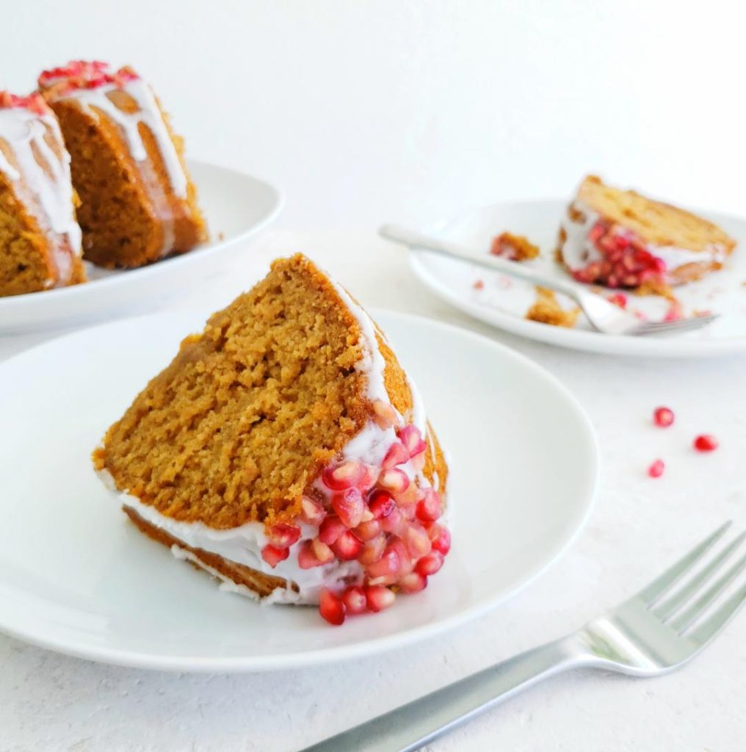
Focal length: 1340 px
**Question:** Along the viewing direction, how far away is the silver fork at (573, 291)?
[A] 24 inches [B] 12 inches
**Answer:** [A]

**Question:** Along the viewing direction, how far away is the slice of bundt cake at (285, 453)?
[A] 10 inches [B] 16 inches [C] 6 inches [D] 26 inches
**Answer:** [B]

